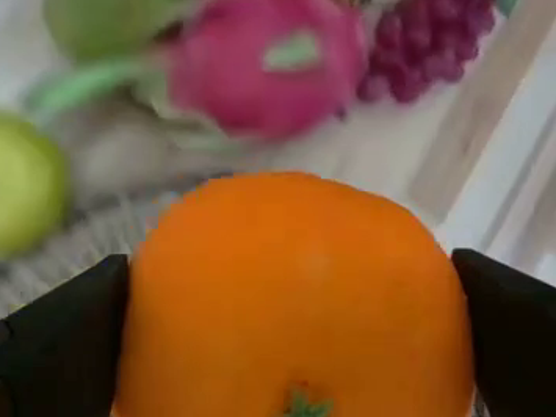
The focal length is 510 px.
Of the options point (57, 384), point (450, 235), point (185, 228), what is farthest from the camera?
point (450, 235)

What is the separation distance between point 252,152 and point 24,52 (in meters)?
0.150

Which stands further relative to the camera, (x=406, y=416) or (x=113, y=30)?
(x=113, y=30)

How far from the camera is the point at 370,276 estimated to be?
87mm

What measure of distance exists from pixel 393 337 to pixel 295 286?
1.8 cm

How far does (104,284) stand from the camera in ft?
0.288

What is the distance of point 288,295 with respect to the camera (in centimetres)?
8.4

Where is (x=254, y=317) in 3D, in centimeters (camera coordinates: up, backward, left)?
(-1.8, -8.3, 0.4)

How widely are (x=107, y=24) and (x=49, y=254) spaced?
0.432 feet

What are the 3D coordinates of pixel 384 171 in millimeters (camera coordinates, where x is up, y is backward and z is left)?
(26, -359, -73)

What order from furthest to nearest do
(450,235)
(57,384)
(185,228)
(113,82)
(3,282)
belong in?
(450,235) → (3,282) → (113,82) → (185,228) → (57,384)

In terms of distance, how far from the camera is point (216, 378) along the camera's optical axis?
0.082m

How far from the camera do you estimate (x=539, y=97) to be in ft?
1.331

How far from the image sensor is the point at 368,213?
0.315ft

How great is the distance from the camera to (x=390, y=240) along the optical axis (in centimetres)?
9.3

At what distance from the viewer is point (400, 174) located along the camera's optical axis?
36.3 cm

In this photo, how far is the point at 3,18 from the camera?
0.278 metres

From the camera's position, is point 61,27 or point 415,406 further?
point 61,27

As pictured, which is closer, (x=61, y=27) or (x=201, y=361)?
(x=201, y=361)

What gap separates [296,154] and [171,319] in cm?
25.9

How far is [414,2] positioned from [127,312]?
1.009 feet

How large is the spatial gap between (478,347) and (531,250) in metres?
0.341

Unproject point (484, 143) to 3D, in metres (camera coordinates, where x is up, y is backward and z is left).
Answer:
(0.049, -0.387, -0.153)
